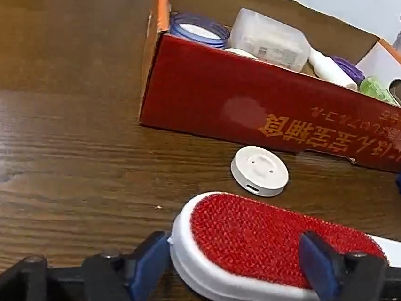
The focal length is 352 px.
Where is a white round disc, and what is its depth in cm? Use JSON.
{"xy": [260, 169], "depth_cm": 24.2}
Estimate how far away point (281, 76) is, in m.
0.228
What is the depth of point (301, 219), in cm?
17.2
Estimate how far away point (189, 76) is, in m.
0.218
